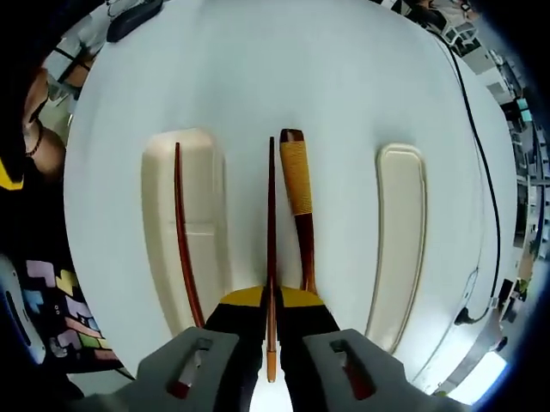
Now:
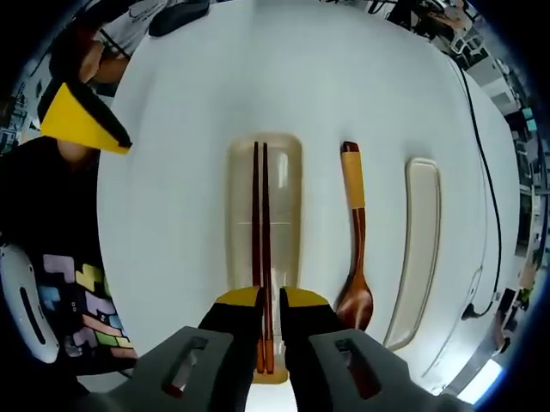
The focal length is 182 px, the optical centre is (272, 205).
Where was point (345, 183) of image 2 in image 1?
[286, 181]
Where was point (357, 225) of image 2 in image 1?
[302, 235]
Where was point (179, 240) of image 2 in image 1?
[121, 248]
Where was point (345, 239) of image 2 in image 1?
[289, 252]
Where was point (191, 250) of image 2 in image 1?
[131, 258]
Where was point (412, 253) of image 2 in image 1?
[387, 266]
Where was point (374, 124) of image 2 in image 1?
[331, 104]
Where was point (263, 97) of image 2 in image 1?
[193, 88]
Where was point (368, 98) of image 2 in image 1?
[324, 74]
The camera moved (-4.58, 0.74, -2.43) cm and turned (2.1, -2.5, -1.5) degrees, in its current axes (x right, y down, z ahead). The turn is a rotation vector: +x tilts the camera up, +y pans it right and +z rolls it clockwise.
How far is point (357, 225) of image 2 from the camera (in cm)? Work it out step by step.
In image 1: (302, 235)
Lens distortion: too large to triangulate
Estimated depth ≈ 13.5 cm
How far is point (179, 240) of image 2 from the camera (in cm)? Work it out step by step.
In image 1: (121, 248)
Lens distortion: too large to triangulate
Estimated depth ≈ 14.2 cm
